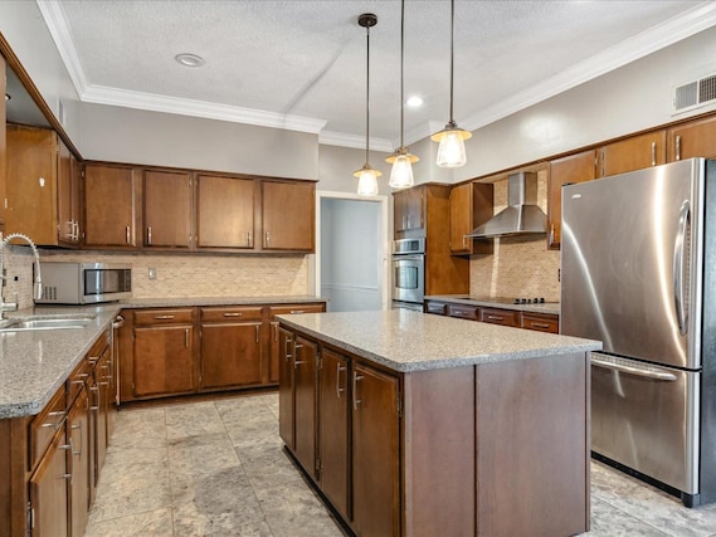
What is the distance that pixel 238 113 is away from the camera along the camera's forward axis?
4539mm

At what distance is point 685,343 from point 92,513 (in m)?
3.10

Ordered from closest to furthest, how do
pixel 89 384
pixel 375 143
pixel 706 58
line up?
1. pixel 89 384
2. pixel 706 58
3. pixel 375 143

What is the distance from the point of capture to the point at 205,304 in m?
4.12

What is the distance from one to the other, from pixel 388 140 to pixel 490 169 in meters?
1.50

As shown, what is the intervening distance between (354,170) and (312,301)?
181 cm

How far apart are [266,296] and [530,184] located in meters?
2.95

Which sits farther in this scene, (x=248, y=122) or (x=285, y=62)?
(x=248, y=122)

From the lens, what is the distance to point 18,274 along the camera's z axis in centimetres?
327

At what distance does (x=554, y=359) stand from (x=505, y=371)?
0.85ft

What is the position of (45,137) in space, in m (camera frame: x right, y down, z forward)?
(-2.06, -0.86, 2.94)

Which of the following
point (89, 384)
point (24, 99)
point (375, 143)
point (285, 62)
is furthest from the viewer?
point (375, 143)

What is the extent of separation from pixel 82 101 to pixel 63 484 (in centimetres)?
363

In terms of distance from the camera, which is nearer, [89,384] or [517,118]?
[89,384]

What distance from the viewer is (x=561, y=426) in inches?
75.8

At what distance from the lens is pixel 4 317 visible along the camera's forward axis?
2.74 meters

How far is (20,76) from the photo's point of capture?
6.82ft

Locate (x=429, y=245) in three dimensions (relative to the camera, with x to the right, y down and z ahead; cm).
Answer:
(80, -25, 507)

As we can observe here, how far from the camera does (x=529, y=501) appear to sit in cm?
185

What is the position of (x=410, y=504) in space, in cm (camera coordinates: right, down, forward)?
(18, 83, 160)

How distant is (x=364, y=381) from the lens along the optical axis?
6.00 ft

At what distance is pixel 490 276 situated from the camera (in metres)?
5.03

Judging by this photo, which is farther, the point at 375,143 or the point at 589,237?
the point at 375,143
